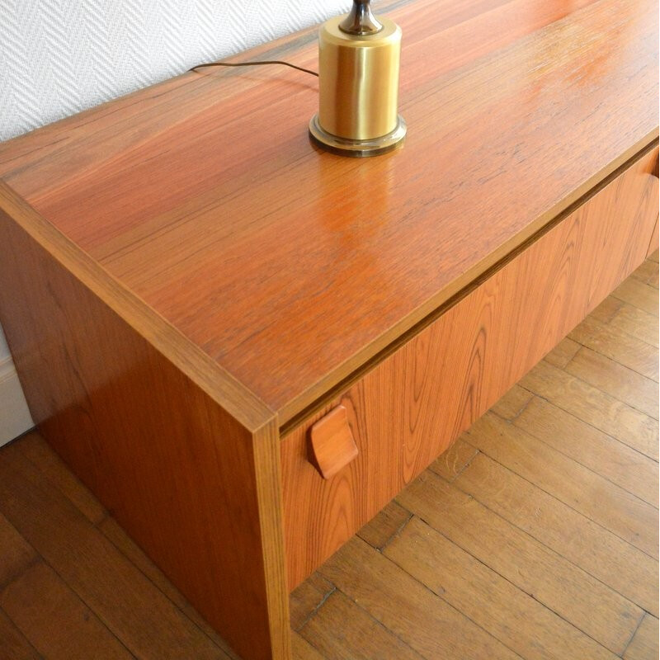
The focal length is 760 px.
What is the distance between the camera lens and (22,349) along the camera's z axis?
3.29ft

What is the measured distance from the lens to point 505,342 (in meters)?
0.94

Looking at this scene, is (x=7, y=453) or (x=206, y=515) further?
(x=7, y=453)

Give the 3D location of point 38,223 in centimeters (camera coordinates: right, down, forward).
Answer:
(-30, -11, 77)

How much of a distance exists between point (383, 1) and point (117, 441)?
824 millimetres

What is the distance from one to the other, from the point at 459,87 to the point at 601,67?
0.23 m

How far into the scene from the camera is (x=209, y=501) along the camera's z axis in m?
0.73

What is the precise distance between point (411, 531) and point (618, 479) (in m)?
0.33

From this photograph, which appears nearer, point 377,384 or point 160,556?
point 377,384

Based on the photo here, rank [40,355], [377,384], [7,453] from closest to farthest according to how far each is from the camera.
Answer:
[377,384] < [40,355] < [7,453]

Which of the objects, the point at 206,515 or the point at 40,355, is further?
the point at 40,355

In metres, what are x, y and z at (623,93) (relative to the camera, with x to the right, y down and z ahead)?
(0.39, -0.32, 1.01)

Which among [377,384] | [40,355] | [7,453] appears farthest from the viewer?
[7,453]

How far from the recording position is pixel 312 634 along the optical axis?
3.06ft

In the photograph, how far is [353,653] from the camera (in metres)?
0.92

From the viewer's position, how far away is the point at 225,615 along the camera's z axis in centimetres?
86

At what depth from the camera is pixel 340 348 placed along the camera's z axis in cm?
65

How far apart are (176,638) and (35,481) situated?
1.11ft

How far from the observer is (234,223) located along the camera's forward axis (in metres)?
0.77

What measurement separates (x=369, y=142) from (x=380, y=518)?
52 centimetres

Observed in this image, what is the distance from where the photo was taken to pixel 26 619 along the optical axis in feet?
3.10

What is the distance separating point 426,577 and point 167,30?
0.81m

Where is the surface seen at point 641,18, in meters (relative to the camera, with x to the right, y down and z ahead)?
(0.49, -0.49, 1.18)
